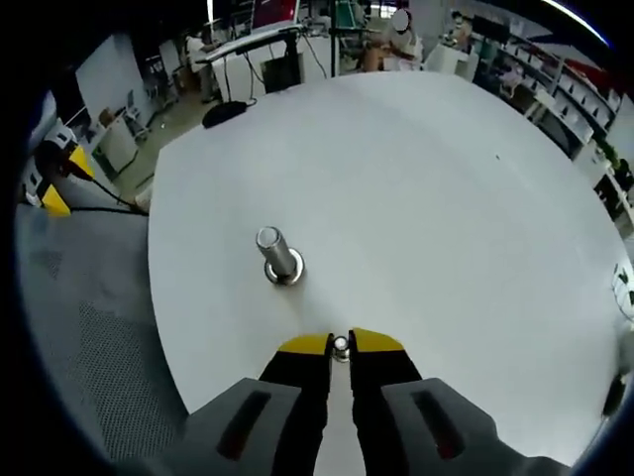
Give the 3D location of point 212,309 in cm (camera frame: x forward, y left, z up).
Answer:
(17.3, 11.8, -7.1)

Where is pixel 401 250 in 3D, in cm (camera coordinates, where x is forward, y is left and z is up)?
(20.0, -6.8, -1.3)

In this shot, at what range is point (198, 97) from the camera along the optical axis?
109.91 inches

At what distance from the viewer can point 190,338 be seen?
156mm

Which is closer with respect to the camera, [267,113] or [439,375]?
[439,375]

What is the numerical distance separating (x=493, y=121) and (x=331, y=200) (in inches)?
21.60

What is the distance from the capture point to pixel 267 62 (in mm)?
1351

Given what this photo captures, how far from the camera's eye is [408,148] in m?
0.286

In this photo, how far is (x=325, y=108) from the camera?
0.362 metres

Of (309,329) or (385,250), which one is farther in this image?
(385,250)

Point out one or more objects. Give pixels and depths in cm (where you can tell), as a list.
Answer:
- washer (341, 346)
- stud (276, 251): 14.0 cm
- white counter (446, 198): 23.4 cm

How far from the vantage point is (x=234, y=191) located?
0.823 ft

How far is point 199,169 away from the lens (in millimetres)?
287

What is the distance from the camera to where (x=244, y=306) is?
0.175m

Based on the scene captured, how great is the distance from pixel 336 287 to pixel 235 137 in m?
0.328

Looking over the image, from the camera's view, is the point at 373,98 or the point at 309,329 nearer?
the point at 309,329

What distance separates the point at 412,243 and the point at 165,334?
0.934 ft

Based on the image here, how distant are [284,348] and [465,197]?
0.881ft
